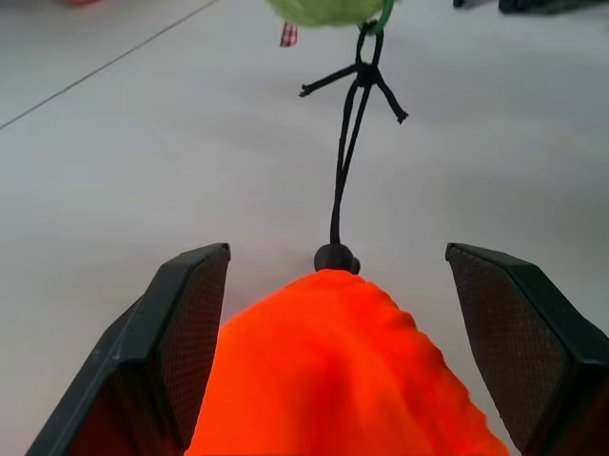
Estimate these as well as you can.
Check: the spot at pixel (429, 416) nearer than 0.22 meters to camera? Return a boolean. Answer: True
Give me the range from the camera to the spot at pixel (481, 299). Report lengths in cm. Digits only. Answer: 8.7
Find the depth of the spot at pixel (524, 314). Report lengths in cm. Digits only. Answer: 7.0
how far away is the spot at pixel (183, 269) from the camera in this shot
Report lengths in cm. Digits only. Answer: 7.6
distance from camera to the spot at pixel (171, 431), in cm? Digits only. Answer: 6.5
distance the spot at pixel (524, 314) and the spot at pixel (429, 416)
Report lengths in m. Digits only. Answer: 0.063
